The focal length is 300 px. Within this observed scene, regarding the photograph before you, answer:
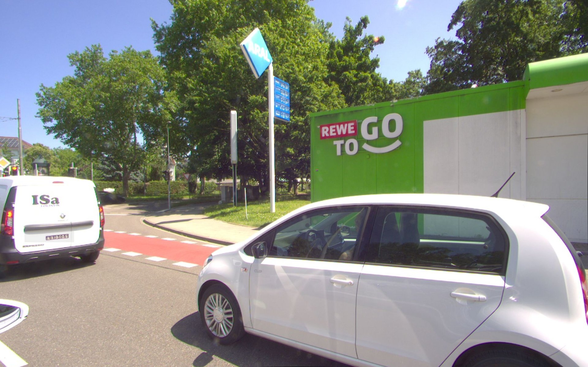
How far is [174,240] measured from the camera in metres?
9.27

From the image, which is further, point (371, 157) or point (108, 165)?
point (108, 165)

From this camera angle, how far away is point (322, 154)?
10082 mm

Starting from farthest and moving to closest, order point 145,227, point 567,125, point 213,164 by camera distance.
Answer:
point 213,164 > point 145,227 > point 567,125

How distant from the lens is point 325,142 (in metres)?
10.00

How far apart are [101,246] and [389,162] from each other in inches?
296

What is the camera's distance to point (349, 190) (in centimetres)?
959

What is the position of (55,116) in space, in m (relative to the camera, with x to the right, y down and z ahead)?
(-27.77, -8.11, 34.91)

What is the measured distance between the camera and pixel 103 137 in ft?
138

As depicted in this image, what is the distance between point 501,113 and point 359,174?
3893 mm

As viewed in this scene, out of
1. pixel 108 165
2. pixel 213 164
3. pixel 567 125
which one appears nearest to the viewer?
pixel 567 125

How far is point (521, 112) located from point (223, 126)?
19082mm

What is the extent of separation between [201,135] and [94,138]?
20.6 metres

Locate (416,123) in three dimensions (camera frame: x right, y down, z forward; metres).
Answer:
(3.43, -1.79, 8.45)

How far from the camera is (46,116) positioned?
33766 millimetres

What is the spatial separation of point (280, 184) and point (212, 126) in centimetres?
905

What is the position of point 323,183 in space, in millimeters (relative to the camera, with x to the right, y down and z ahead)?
(982, -182, 10055)

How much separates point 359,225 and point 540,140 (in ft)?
23.4

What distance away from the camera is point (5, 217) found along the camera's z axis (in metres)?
4.85

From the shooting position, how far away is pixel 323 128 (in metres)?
9.90

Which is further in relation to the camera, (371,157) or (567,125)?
(371,157)

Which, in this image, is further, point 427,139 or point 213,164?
point 213,164

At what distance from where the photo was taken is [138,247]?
805 centimetres
